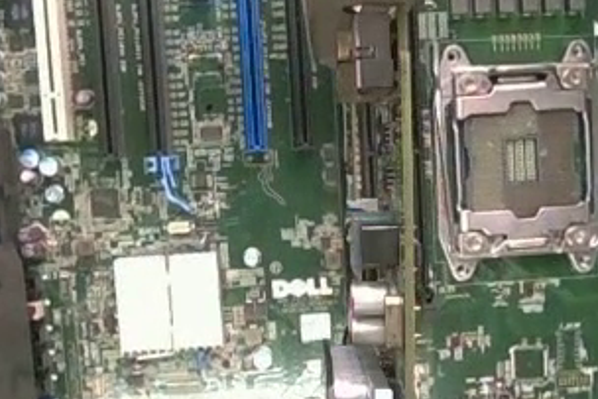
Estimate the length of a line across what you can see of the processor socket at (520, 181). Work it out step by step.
Actual size ≈ 8.3 cm
Edges: (516, 65), (523, 254)
Size in the image = √((523 - 516)² + (254 - 65)²) = 189 px
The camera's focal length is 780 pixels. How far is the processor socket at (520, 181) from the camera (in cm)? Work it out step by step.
Depth = focal length × actual size / size in the image = 780 × 8.3 / 189 = 34.3 cm
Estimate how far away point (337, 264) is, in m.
0.343
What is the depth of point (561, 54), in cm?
34.0
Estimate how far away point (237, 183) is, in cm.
33.6
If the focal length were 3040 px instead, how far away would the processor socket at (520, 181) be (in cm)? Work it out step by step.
Depth = focal length × actual size / size in the image = 3040 × 8.3 / 189 = 133.5 cm
